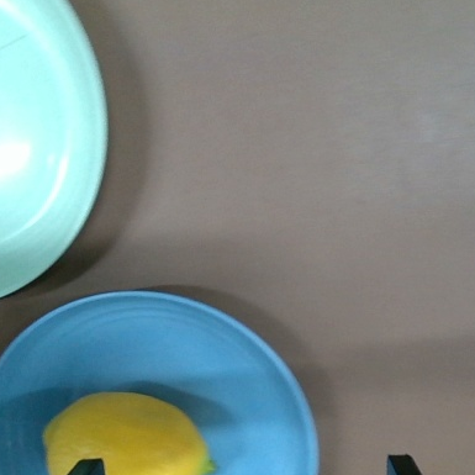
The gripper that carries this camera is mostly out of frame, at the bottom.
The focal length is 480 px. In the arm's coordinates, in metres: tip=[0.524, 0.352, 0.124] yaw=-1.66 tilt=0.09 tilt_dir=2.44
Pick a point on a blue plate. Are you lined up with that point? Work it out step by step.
Blue plate: pixel (246, 386)
Spot straight below the gripper: (267, 362)
Error right in the image ≈ -0.014 m
Error up in the image ≈ -0.017 m
Image right, in the arm's axes = (cos(yaw), sin(yaw)) = (cos(-1.66), sin(-1.66)) = (-0.089, -0.996)
Image up, in the arm's axes = (-sin(yaw), cos(yaw)) = (0.996, -0.089)
Move = error right × image right + error up × image up = -0.014 × (-0.089, -0.996) + (-0.017) × (0.996, -0.089) = (-0.016, 0.015) m
Target = tip + move = (0.524, 0.352) + (-0.016, 0.015) = (0.508, 0.367) m
Distance to move = √((-0.016)² + 0.015²) = 0.022 m
Lined up (within 0.02 m)? 0.022 ≥ 0.02, so no
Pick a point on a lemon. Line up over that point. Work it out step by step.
Lemon: pixel (123, 449)
Spot straight below the gripper: (267, 362)
Error right in the image ≈ -0.071 m
Error up in the image ≈ -0.034 m
Image right, in the arm's axes = (cos(yaw), sin(yaw)) = (cos(-1.66), sin(-1.66)) = (-0.089, -0.996)
Image up, in the arm's axes = (-sin(yaw), cos(yaw)) = (0.996, -0.089)
Move = error right × image right + error up × image up = -0.071 × (-0.089, -0.996) + (-0.034) × (0.996, -0.089) = (-0.028, 0.074) m
Target = tip + move = (0.524, 0.352) + (-0.028, 0.074) = (0.496, 0.426) m
Distance to move = √((-0.028)² + 0.074²) = 0.079 m
Lined up already (within 0.02 m)? 0.079 ≥ 0.02, so no
